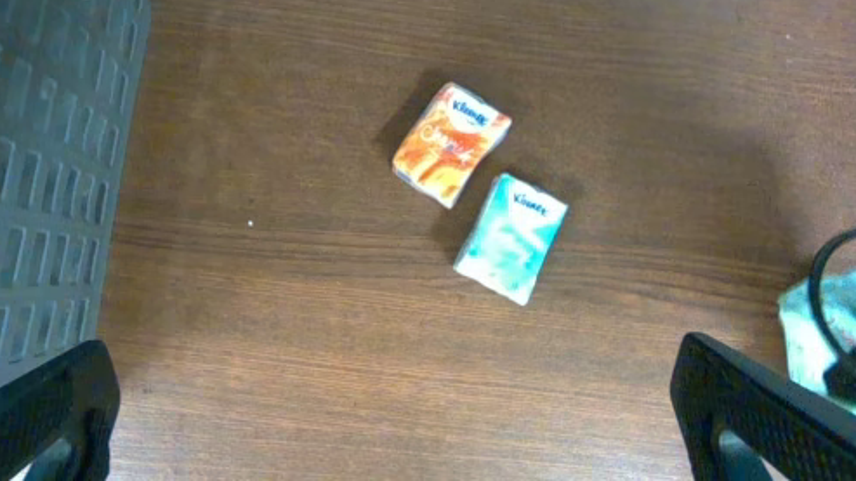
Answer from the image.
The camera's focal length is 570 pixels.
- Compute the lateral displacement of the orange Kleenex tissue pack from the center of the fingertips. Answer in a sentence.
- The arm's lateral step to align the jaws with the orange Kleenex tissue pack is 4.4cm right.
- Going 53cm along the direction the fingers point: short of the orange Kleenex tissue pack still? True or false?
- False.
